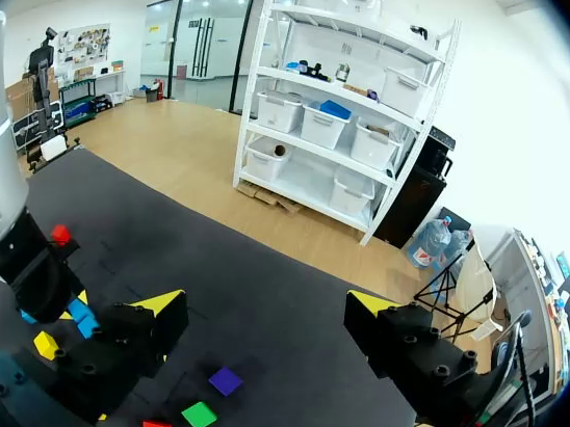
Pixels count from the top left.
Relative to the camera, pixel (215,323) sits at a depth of 28 centimeters.
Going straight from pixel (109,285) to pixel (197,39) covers 378 centimeters.
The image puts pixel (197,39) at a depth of 246 centimeters.
